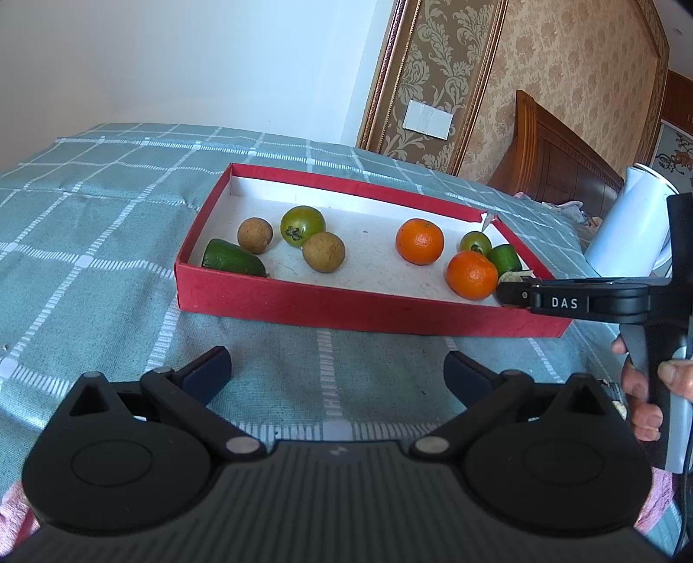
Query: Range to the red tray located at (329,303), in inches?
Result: 6.9 in.
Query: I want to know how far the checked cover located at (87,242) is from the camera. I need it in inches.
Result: Roughly 7.7 in.
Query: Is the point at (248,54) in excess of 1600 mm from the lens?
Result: No
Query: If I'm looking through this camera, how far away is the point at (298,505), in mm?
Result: Somewhere near 45 mm.
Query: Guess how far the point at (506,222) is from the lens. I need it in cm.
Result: The depth is 48.8 cm.
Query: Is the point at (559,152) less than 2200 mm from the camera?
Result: Yes
